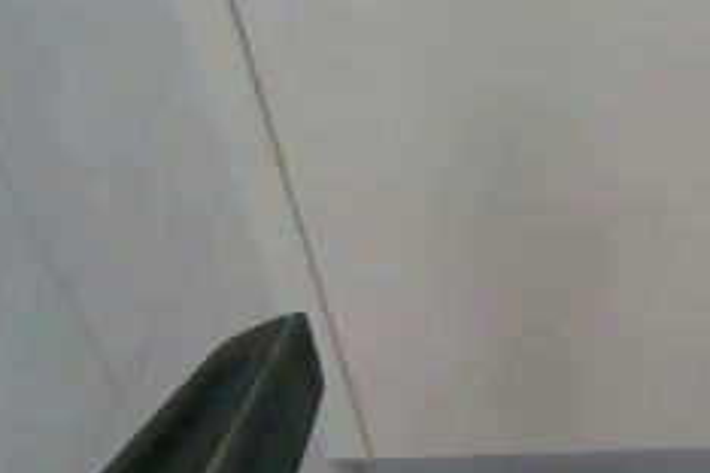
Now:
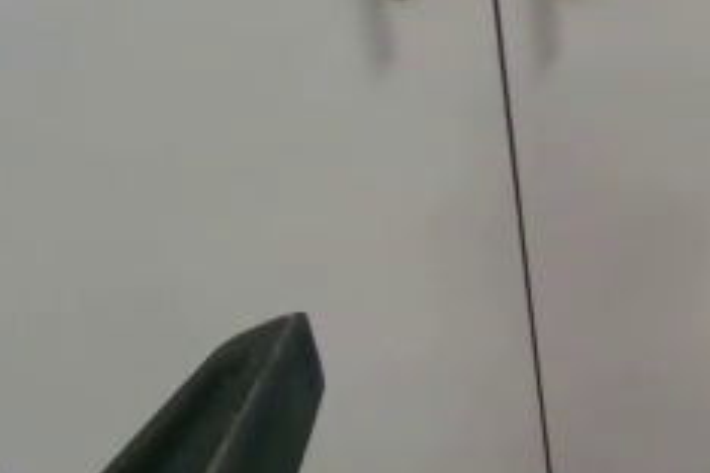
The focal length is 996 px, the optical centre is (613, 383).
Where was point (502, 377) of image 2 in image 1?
out of view
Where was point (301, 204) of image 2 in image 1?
[705, 99]
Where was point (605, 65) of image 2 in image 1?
out of view
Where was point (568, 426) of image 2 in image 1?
out of view
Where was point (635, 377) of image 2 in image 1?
out of view
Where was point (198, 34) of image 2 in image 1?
out of view
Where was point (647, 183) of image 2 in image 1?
out of view
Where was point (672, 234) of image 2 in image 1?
out of view
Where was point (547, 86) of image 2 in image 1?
out of view
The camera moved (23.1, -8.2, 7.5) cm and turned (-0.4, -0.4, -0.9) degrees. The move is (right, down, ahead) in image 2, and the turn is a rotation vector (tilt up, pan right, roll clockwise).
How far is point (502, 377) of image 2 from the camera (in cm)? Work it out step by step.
Match in image 1: out of view, so can't triangulate
Depth by eye ≈ 61.9 cm
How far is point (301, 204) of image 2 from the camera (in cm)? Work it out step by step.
Match in image 1: (705, 99)
Lens distortion: small
With the camera's turn undone = (705, 99) rotated by (0.4, 0.4, 0.9) degrees = (717, 93)
Shift in x = 717 − 301 = 416 px
Pixels from centre = 717 − 613 = 104 px
Depth = (focal length × move right − pixels from centre × move ahead) / shift = (996 × 23.1 − 104 × 7.5) / 416 = (23007.6 − 780) / 416 = 22227.6 / 416 = 53.4 cm
